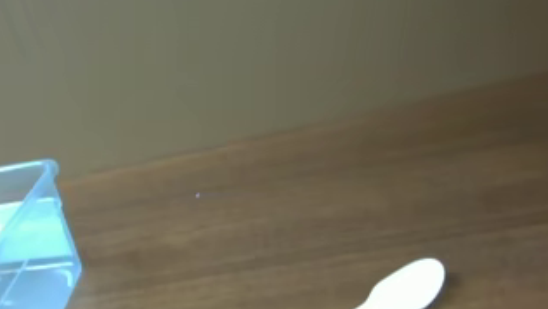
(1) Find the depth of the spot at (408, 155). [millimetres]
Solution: 534
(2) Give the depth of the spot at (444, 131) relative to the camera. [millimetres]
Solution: 563
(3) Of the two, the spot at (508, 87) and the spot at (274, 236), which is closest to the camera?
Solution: spot at (274, 236)
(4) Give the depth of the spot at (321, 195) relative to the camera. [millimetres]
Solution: 499
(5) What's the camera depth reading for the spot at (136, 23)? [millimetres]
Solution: 573
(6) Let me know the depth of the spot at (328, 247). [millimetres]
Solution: 431
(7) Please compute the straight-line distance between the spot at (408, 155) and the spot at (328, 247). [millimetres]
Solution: 148
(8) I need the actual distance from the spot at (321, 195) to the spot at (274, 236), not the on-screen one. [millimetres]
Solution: 65
